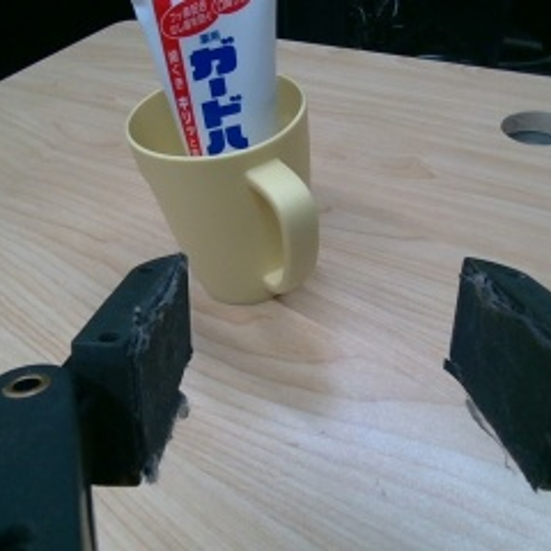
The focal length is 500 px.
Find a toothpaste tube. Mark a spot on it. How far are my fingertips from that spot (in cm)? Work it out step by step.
Where the fingertips would meet: at (321, 304), depth ≈ 11.2 cm
Toothpaste tube: at (210, 35), depth ≈ 20.0 cm
Forward = object depth − fingertip depth = 20.0 − 11.2 = 8.8 cm
Right of the fingertips ≈ -3.8 cm
Down from the fingertips ≈ -10.3 cm
Total distance = √(forward² + right² + down²) = √(8.8² + (-3.8)² + (-10.3)²) = 14.1 cm
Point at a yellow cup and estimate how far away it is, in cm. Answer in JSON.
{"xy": [237, 203], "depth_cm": 22.0}
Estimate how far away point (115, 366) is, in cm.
7.1
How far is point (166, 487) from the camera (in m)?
0.214
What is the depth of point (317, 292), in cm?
28.1
